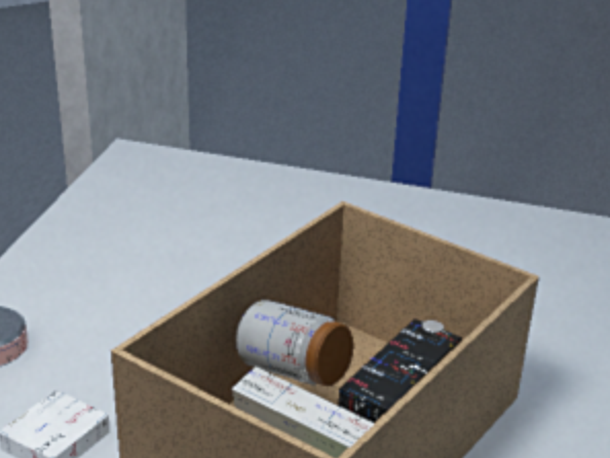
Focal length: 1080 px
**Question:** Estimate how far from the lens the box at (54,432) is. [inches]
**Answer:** 44.6

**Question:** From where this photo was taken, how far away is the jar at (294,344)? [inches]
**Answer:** 42.3

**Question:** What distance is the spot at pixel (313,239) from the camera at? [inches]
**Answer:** 49.1

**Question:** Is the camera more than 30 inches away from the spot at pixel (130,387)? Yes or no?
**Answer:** yes

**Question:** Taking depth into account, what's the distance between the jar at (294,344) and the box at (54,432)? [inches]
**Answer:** 10.8

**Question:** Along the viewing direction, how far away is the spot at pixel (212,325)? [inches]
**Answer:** 44.7

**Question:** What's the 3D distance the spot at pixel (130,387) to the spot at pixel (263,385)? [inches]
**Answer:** 5.8

